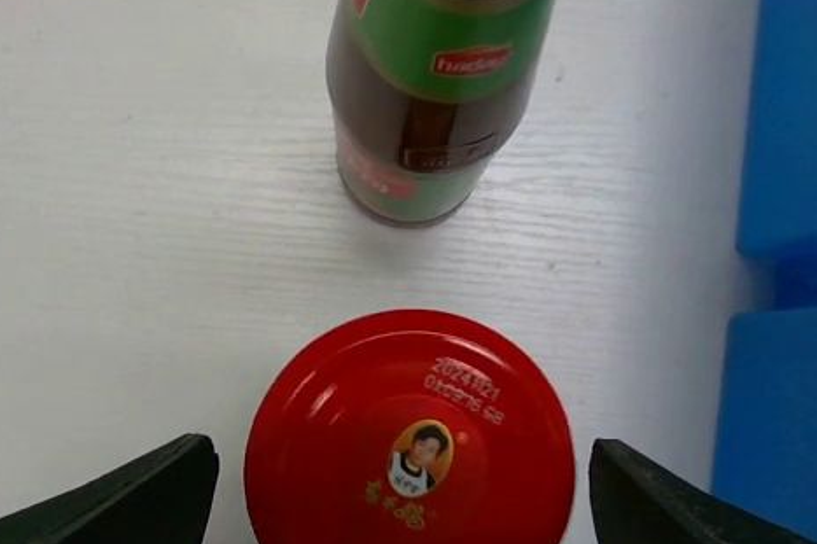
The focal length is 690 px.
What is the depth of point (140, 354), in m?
0.258
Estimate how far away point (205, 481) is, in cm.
14.7
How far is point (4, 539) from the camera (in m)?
0.089
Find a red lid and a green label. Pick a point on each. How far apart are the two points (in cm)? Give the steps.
Red lid: pixel (410, 464), depth ≈ 13.2 cm
Green label: pixel (445, 49), depth ≈ 12.1 cm
Offset in the image plane ≈ 7.5 cm
Depth offset = 13.2 - 12.1 = 1.1 cm
Total distance = sqrt(offset in the image plane^2 + depth offset^2) = sqrt(7.5^2 + 1.1^2) = 7.6 cm
